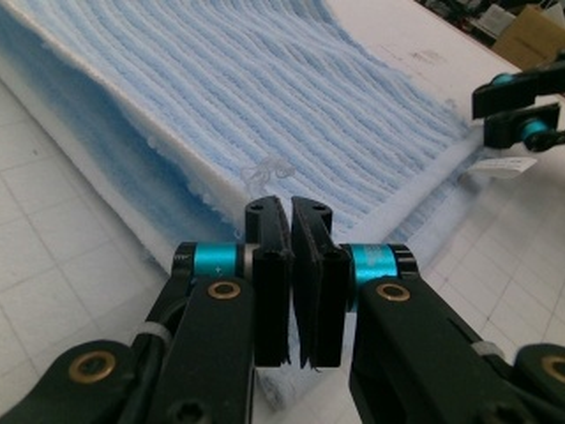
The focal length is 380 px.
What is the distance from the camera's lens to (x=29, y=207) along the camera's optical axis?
5.15 inches

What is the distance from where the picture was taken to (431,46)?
1.388 feet

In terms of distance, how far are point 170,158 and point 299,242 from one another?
80 mm

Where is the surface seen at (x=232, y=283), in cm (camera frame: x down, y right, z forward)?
(1.4, -1.0, 7.2)

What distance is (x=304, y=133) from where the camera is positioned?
215mm

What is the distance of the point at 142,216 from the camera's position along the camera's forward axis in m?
0.143

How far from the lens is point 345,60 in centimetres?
28.8

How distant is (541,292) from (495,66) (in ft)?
1.124

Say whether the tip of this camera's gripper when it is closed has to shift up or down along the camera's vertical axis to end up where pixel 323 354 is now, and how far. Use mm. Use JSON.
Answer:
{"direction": "down", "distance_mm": 22}

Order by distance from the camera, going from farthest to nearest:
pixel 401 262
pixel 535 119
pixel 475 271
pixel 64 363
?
pixel 535 119, pixel 475 271, pixel 401 262, pixel 64 363

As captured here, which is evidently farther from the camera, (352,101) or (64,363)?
(352,101)

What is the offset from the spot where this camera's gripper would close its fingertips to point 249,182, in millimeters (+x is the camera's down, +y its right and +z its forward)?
(-20, -14, 57)

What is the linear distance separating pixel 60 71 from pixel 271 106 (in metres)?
0.109

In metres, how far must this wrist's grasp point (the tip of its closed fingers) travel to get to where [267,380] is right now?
0.048

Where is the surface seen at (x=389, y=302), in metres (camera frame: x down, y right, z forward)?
(0.016, 0.019, 0.070)

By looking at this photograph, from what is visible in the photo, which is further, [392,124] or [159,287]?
[392,124]

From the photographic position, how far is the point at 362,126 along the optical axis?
0.243 metres

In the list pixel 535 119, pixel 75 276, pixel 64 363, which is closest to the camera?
pixel 64 363

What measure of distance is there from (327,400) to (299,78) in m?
0.192

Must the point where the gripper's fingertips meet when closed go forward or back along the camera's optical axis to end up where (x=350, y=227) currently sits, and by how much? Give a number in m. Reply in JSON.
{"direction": "forward", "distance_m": 0.063}

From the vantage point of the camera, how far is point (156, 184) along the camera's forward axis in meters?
0.152

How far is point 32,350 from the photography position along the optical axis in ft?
0.341

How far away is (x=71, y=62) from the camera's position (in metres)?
0.156

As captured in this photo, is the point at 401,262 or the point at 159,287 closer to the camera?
the point at 401,262

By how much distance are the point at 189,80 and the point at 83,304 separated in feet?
0.461

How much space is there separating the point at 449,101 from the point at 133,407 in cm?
34.4

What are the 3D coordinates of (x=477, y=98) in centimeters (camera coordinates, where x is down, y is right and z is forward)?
(-8.0, 13.6, 28.1)
